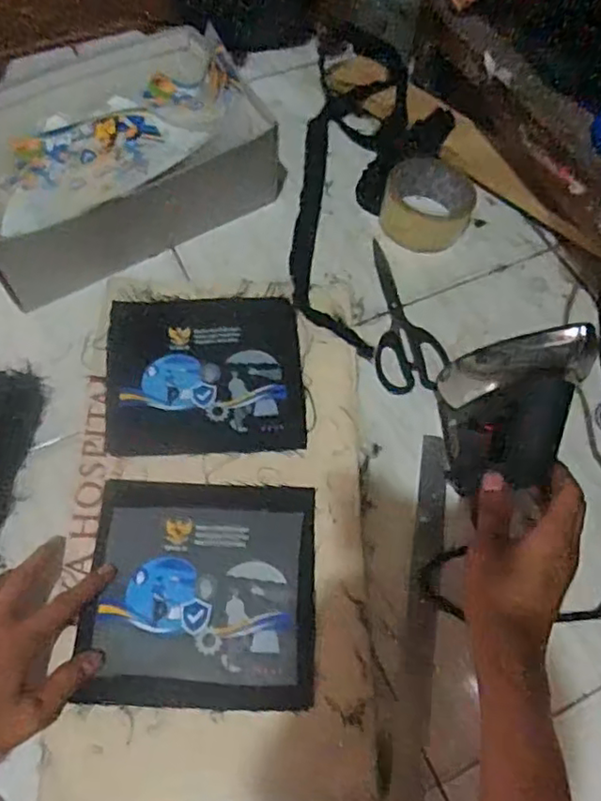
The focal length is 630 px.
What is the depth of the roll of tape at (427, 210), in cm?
71.6
